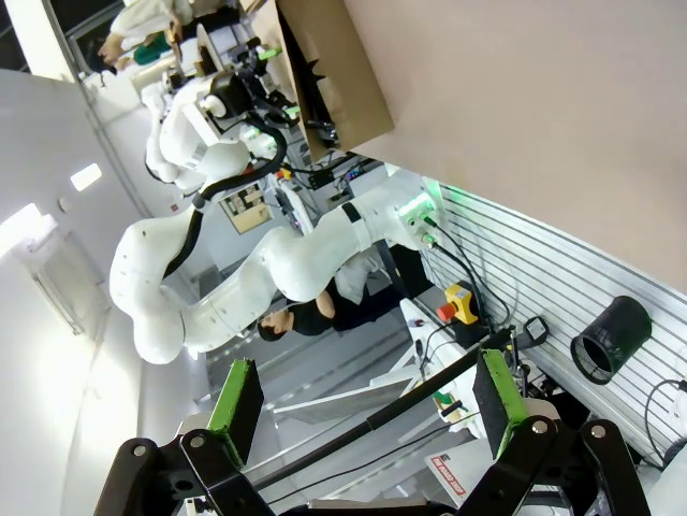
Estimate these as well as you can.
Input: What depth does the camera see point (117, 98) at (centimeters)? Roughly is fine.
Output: roughly 481 centimeters
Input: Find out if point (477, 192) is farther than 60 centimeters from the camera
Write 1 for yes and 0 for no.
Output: 0
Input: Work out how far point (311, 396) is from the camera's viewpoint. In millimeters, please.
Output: roughly 3778 millimeters
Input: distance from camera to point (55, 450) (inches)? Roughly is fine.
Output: roughly 58 inches
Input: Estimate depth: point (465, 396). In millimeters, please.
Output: roughly 990 millimeters
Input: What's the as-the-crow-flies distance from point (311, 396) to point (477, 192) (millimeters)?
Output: roughly 3656 millimeters
